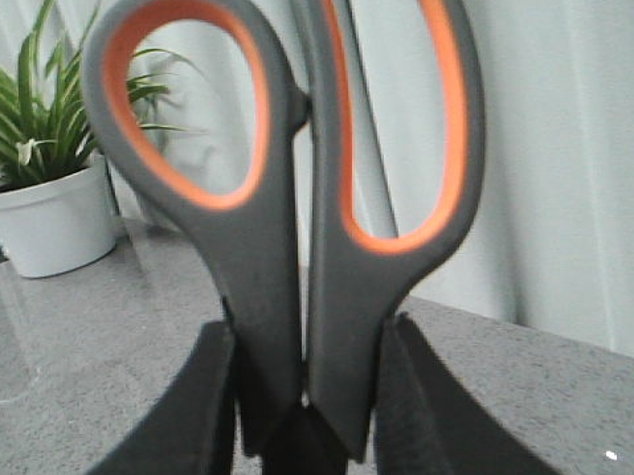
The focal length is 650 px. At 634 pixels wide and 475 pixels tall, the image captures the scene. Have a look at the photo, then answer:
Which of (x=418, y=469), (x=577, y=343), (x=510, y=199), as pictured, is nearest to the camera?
(x=418, y=469)

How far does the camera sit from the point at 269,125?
0.120 meters

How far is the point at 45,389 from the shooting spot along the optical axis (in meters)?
0.600

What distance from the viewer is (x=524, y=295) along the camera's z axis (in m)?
0.564

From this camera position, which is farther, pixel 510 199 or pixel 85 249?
pixel 85 249

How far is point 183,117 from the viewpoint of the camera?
817mm

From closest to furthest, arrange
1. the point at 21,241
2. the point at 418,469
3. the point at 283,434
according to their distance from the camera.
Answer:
the point at 418,469
the point at 283,434
the point at 21,241

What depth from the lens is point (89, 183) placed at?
0.888 metres

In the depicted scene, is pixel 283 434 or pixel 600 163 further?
pixel 600 163

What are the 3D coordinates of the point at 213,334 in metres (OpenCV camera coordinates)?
(-0.017, 0.016, 0.108)

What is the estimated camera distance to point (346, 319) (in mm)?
118

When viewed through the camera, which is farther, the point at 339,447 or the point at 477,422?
the point at 339,447

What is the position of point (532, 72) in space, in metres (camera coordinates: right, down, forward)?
(0.163, -0.125, 0.486)

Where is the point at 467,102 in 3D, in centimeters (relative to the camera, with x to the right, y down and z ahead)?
(2.9, -2.6, 12.5)

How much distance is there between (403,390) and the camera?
0.297 feet

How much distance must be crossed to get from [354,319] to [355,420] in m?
0.017

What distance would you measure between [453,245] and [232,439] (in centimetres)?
5.5

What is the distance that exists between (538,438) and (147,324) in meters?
0.419

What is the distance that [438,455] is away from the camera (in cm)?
7.4

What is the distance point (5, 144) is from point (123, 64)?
2.620 ft

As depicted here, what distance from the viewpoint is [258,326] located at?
117 millimetres

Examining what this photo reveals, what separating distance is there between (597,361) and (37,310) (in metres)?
0.626

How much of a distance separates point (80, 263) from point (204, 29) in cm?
38.4
